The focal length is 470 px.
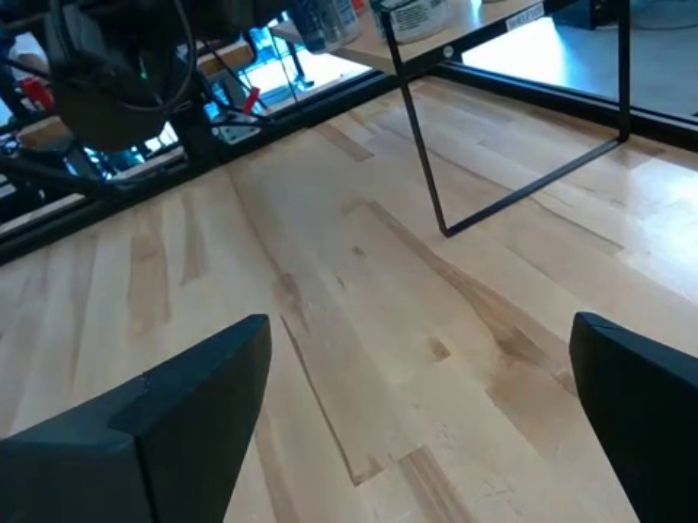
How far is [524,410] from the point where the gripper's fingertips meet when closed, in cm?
17.3

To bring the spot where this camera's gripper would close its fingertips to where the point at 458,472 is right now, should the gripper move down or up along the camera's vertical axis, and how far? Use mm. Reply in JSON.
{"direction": "down", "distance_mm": 89}

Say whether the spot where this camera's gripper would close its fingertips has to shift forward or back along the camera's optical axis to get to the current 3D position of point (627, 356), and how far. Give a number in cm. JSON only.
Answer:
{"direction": "back", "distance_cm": 2.0}

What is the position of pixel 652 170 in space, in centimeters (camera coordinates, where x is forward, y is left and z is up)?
(36.9, -25.0, 7.5)

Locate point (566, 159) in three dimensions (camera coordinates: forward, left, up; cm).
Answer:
(42.5, -20.3, 9.6)

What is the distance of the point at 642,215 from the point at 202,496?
1.181 feet

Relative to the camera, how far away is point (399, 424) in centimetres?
27.0

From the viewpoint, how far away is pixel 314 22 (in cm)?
42.0

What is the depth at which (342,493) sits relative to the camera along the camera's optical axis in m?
0.25

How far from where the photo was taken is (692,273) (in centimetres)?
27.9

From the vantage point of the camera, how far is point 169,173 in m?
0.71

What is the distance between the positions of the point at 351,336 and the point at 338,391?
0.155 ft

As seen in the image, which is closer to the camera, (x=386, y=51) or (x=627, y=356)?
(x=627, y=356)

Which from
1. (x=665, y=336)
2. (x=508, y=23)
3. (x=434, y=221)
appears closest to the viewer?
(x=665, y=336)

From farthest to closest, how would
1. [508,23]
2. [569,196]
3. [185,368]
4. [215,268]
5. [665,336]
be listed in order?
[215,268] → [569,196] → [508,23] → [665,336] → [185,368]

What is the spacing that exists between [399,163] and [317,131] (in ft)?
0.70

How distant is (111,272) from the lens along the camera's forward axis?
1.817 feet

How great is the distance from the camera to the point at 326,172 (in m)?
0.58

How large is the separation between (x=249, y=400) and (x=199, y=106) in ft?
2.18

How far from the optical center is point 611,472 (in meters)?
0.21

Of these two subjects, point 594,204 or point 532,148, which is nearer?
point 594,204

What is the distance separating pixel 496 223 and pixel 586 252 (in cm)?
8.1

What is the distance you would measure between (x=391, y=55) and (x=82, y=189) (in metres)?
0.58

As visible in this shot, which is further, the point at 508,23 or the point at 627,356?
the point at 508,23

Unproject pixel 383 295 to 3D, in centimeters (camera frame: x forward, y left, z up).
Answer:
(36.3, -2.7, -2.6)

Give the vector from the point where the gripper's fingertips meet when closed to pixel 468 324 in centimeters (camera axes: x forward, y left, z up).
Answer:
(20.2, -6.2, -2.3)

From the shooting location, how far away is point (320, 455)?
272 millimetres
